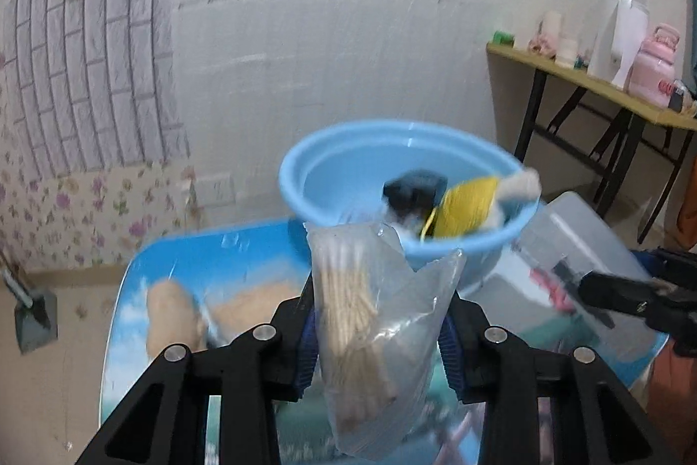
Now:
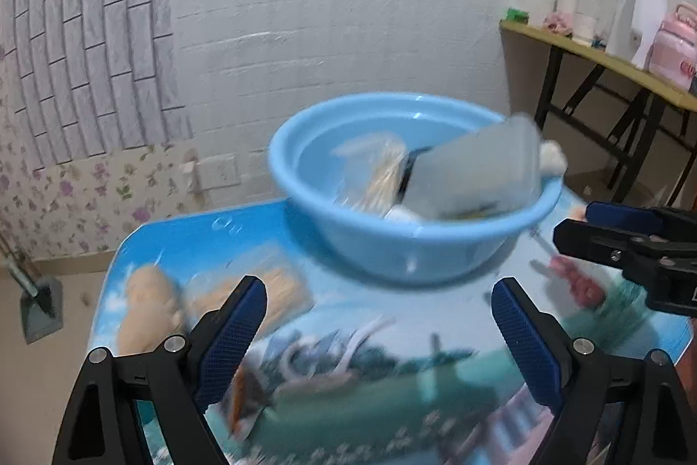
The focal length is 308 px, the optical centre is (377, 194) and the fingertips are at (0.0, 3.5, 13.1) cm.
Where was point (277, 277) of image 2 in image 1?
[289, 289]
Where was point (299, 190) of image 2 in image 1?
[309, 212]
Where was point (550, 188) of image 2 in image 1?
[527, 209]
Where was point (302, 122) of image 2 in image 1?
[308, 147]
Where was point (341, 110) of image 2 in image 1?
[343, 136]
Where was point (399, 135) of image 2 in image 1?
[395, 160]
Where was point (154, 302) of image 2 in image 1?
[178, 312]
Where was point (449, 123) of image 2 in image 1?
[440, 149]
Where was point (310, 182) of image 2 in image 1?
[316, 204]
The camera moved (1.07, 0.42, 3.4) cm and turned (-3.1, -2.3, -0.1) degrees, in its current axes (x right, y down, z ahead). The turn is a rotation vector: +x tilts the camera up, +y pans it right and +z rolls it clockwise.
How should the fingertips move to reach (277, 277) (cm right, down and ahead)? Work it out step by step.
Match in image 1: (289, 289)
Lens distortion: small
Without the rotation = (289, 289) rotated by (3.1, 2.3, 0.1) degrees = (303, 270)
Disparity in x = 303 - 277 = 26 px
Pixels from centre = 303 - 377 = -74 px
Depth = (focal length * move right - pixels from centre * move ahead) / disparity = (308 * 1.07 - (-74) * 3.4) / 26 = (329.56 - (-251.6)) / 26 = 581.16 / 26 = 22.4 cm
Right of the camera: about -7.8 cm
Down from the camera: about 6.4 cm
From the fingertips = (right, down, depth) - fingertips = (-7.8, 6.4, 22.4) - (0.0, 3.5, 13.1) = (-7.8, 2.9, 9.3) cm
Between the fingers? no
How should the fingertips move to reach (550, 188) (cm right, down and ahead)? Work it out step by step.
Match in image 1: (527, 209)
Lens distortion: too large to triangulate
Depth by eye: about 20.4 cm
Right of the camera: about 12.9 cm
Down from the camera: about -0.5 cm
From the fingertips = (right, down, depth) - fingertips = (12.9, -0.5, 20.4) - (0.0, 3.5, 13.1) = (12.9, -4.0, 7.3) cm
Between the fingers? no
